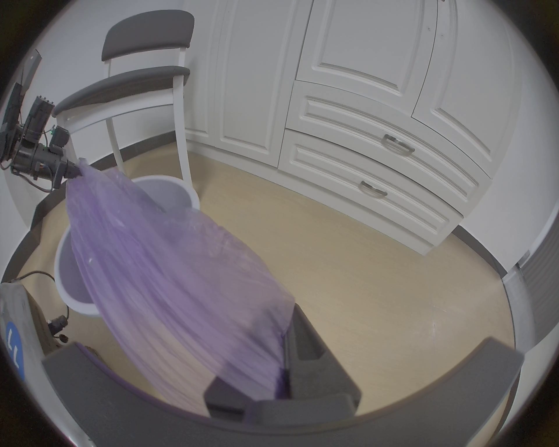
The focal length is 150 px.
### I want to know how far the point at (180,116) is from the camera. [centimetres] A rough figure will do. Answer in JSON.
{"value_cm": 29}

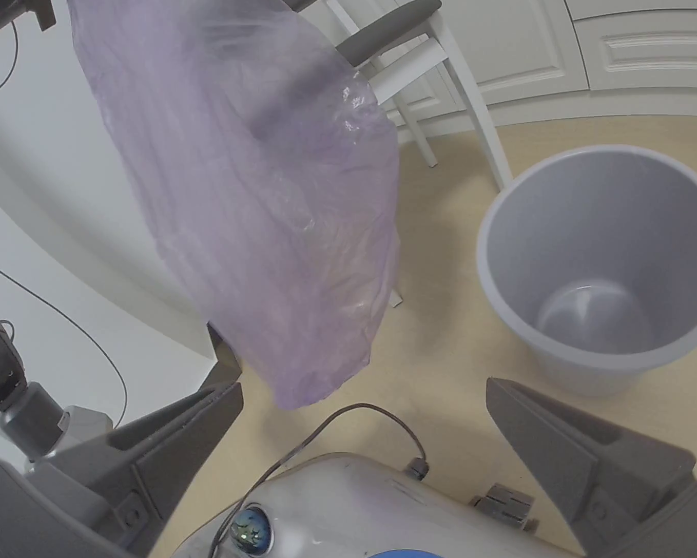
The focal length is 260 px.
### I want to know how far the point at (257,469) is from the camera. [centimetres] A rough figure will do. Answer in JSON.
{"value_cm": 55}

